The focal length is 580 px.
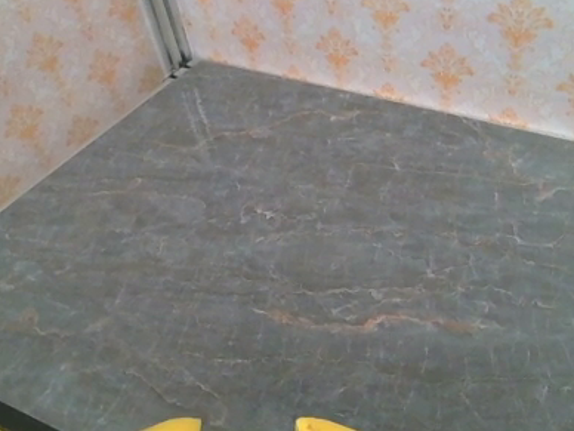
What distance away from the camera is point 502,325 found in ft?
1.432

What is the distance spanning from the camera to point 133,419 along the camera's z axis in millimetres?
427

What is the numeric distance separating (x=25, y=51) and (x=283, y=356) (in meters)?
0.523

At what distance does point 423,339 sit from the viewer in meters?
0.437

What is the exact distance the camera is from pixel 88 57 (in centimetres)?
78.4

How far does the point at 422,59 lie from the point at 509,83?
3.81 inches

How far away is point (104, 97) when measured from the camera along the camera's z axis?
0.824 m

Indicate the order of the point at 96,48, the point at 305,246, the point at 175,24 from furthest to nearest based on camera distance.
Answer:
the point at 175,24
the point at 96,48
the point at 305,246

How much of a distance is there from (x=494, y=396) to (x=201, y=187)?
358 millimetres

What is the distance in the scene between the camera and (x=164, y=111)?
2.468 feet

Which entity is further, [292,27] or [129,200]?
[292,27]

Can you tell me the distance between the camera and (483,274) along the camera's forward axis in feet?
1.551

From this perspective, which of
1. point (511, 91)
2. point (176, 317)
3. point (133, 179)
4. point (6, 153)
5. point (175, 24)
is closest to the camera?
point (176, 317)

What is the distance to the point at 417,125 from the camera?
2.082 feet

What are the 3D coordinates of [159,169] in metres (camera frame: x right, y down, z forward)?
(-0.148, -0.053, 0.660)

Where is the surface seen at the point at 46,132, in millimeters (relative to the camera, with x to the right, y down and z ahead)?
(-327, -112, 767)

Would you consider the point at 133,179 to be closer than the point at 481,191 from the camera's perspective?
No

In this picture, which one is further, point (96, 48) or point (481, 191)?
point (96, 48)

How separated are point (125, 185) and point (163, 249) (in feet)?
0.423

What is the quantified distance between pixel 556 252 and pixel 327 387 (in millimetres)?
218

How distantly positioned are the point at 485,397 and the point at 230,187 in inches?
12.96

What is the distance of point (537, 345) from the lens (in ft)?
1.376

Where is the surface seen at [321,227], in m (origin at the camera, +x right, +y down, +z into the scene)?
(0.032, 0.011, 0.545)
